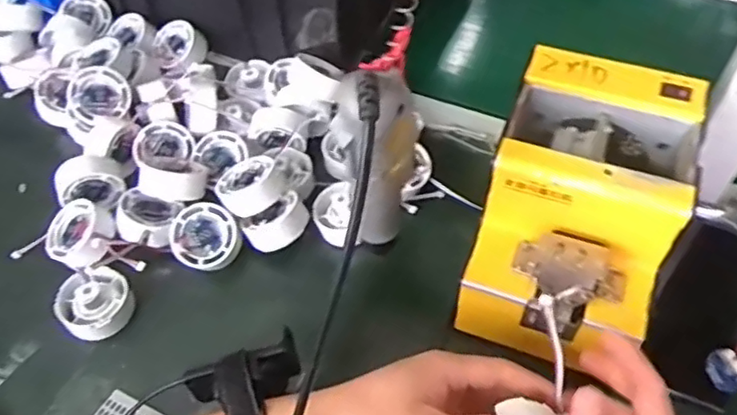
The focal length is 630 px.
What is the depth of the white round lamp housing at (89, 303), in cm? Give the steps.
Opposite edges: (53, 305), (135, 304)
Physical size ≈ 6.6 cm
Size in the image = √((135 − 53)² + (305 − 304)²) = 82 px
Distance from the camera = focal length × physical size ÷ size in the image = 630 × 6.6 ÷ 82 = 50.7 cm
